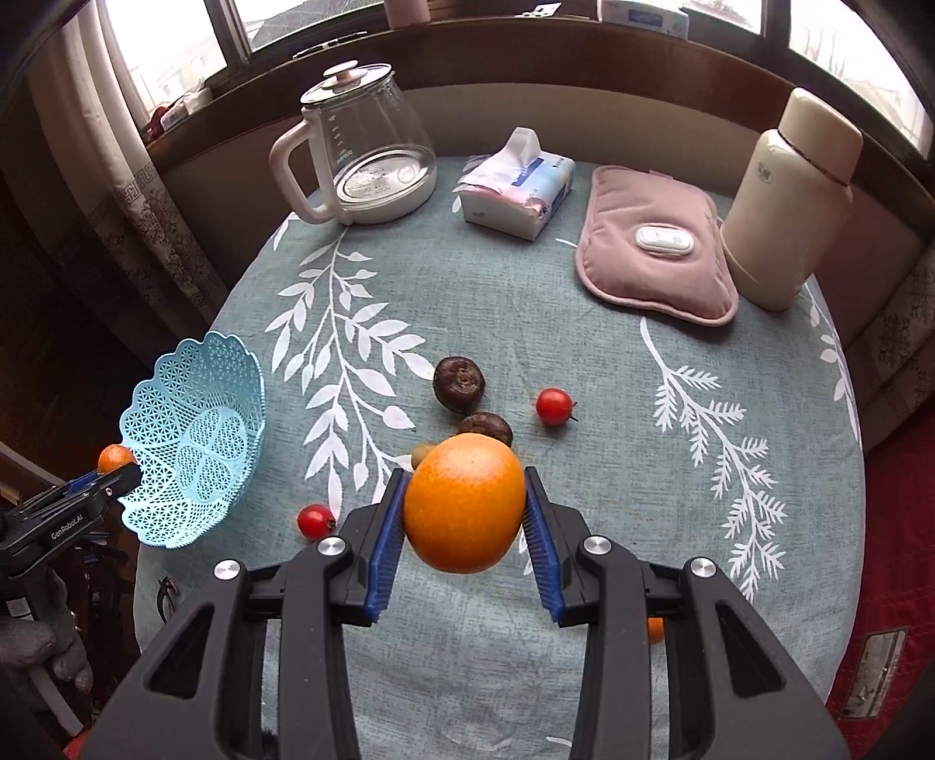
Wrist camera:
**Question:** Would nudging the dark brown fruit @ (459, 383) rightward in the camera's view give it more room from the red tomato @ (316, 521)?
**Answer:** yes

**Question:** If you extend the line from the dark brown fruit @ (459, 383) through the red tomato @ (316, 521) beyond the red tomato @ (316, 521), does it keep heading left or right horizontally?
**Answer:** left

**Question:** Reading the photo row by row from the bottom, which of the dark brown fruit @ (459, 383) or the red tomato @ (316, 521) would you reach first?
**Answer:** the red tomato

